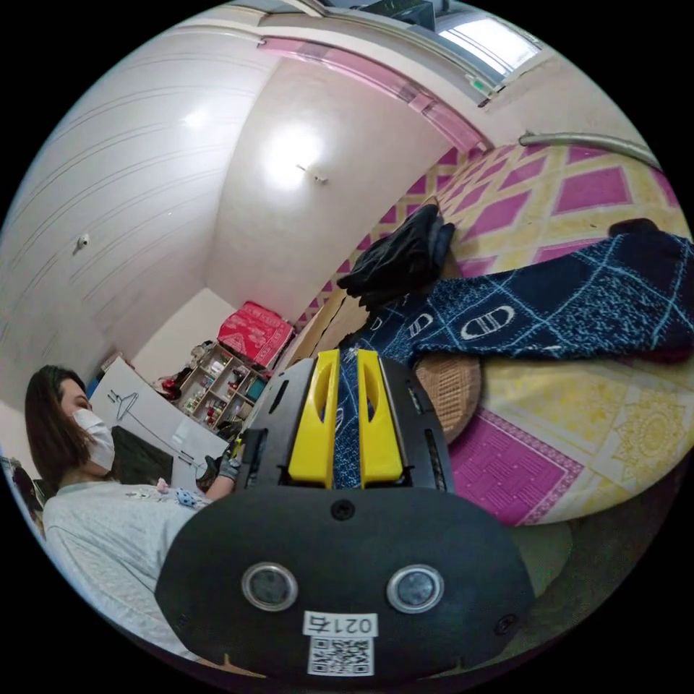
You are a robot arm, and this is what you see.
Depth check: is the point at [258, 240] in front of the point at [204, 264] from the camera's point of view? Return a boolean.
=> True
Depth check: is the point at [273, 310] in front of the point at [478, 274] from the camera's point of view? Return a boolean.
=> False
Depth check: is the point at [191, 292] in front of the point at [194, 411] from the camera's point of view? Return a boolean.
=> False
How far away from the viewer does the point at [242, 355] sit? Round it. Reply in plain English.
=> Along the camera's viewing axis, the point at [242, 355] is 9 feet out.
